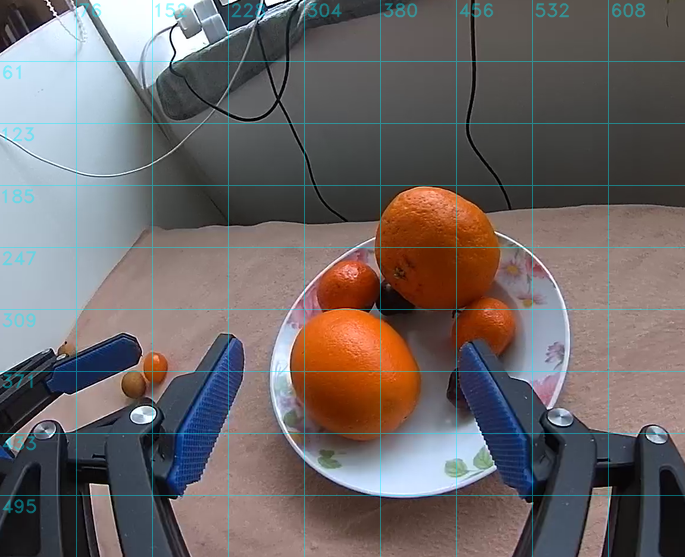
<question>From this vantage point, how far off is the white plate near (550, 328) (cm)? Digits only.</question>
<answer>17.1</answer>
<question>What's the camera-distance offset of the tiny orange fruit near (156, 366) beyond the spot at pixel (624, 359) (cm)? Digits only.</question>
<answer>14.0</answer>
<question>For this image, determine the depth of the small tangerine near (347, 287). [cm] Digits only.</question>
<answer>22.3</answer>
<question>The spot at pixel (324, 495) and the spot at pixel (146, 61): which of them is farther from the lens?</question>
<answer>spot at pixel (146, 61)</answer>
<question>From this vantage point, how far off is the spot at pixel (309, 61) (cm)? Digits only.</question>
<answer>36.1</answer>
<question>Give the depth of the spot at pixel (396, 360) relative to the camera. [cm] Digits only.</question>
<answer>17.6</answer>
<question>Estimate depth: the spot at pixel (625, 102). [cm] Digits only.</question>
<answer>25.9</answer>
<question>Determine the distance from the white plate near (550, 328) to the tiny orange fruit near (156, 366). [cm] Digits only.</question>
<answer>31.7</answer>
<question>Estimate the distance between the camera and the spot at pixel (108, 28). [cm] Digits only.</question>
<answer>40.1</answer>
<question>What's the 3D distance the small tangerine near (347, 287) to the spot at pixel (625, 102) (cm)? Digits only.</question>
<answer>34.0</answer>
